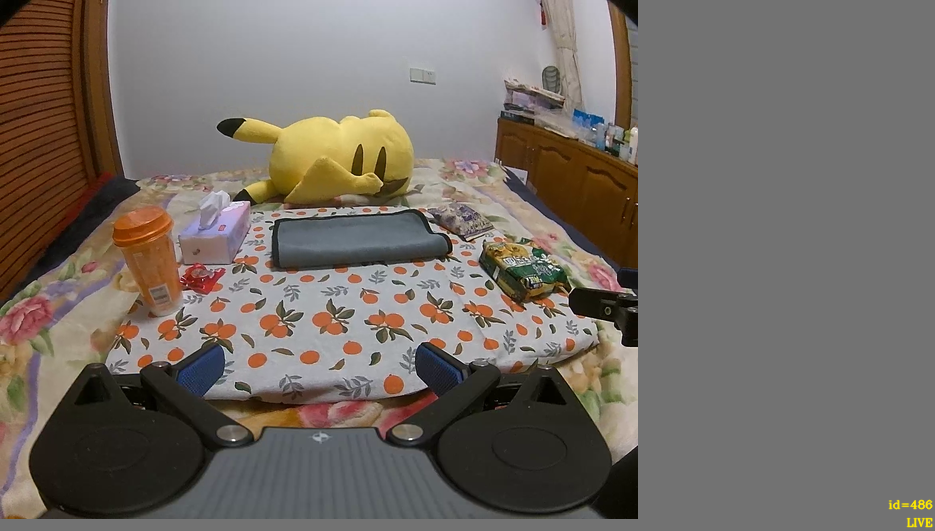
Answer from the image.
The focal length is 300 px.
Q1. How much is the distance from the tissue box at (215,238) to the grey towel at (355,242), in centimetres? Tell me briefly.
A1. It comes to 23 cm.

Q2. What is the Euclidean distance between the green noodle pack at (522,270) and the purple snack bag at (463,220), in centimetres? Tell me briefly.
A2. Close to 21 cm.

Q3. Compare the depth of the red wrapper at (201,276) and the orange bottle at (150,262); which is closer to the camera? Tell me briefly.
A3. That's the orange bottle.

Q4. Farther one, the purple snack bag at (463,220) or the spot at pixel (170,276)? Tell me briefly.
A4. The purple snack bag at (463,220) is the farther one.

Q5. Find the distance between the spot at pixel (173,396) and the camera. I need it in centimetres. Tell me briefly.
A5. Roughly 7 cm.

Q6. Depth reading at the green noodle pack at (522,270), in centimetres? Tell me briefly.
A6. It's roughly 39 cm from the lens.

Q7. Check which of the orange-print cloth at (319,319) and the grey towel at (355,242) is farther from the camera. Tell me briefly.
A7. The grey towel, it's more distant.

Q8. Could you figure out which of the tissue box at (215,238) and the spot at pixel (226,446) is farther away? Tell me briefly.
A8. The tissue box at (215,238) is the farther one.

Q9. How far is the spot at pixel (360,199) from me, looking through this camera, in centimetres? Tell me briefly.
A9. 78 cm, roughly.

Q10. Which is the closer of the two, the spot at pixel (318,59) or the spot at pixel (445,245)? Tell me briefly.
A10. The spot at pixel (445,245), it seems.

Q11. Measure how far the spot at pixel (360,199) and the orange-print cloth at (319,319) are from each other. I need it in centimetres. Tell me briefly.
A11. Roughly 50 cm in a straight line.

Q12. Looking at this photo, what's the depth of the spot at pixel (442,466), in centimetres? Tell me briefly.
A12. Maybe 5 cm.

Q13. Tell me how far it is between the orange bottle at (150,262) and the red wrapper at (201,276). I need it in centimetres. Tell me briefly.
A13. Roughly 11 cm.

